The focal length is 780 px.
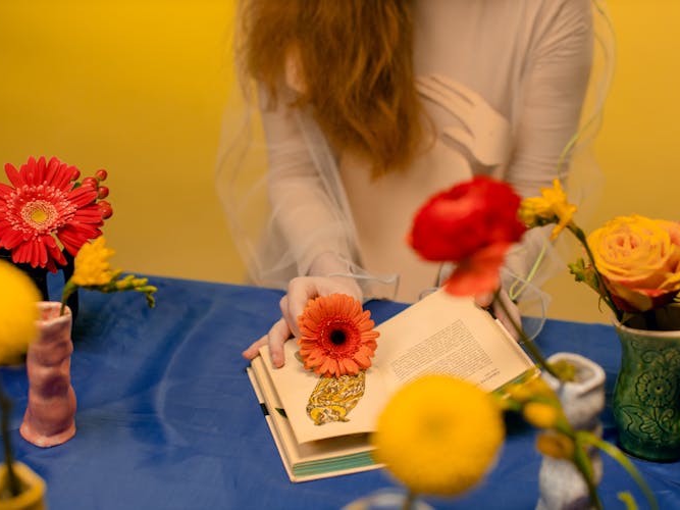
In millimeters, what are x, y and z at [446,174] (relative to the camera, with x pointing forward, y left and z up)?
(1342, -184, 139)

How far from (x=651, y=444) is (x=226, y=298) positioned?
2.04 ft

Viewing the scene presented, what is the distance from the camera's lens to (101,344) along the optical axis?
1.01 metres

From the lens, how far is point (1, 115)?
2408 mm

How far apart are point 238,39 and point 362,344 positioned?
2.34 ft

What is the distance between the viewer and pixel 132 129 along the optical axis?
2.33 m

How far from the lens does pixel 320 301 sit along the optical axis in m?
0.87

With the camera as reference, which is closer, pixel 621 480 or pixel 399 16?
pixel 621 480

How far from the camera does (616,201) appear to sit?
2.04 meters

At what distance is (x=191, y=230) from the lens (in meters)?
2.38

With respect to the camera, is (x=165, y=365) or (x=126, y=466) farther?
(x=165, y=365)

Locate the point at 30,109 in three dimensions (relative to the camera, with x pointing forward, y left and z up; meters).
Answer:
(2.39, 0.95, 0.44)

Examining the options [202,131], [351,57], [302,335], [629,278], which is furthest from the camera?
[202,131]

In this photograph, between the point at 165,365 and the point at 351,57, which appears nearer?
the point at 165,365

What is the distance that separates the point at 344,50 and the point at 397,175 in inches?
9.5

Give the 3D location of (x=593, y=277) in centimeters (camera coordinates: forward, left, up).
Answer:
(72, -24, -2)

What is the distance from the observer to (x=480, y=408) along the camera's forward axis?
14.7 inches

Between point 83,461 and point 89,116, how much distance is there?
1.77 m

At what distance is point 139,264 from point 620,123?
144 centimetres

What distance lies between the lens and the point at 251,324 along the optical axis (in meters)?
1.06

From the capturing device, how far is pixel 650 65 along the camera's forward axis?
192cm

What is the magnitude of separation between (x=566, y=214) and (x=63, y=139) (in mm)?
2075

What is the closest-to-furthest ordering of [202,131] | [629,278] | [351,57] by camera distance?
[629,278] < [351,57] < [202,131]
